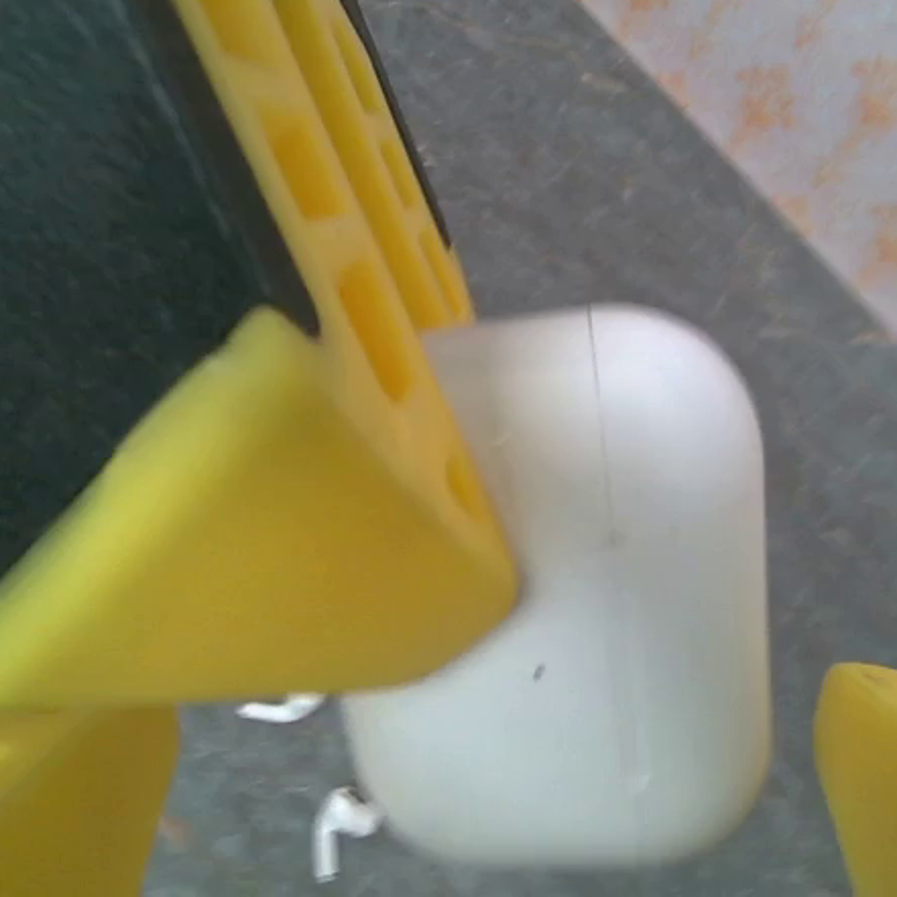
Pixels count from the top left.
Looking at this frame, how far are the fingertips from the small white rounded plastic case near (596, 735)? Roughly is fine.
23 mm.
